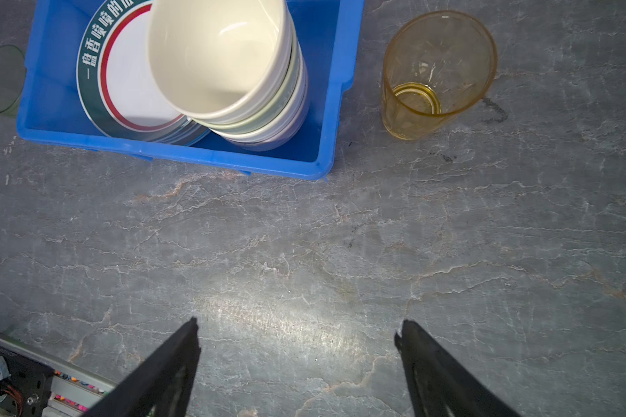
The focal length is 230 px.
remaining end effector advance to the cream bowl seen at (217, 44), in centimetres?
18.2
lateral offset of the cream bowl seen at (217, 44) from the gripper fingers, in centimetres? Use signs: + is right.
-6.9
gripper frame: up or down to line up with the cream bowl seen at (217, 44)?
up
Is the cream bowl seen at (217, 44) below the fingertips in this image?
no
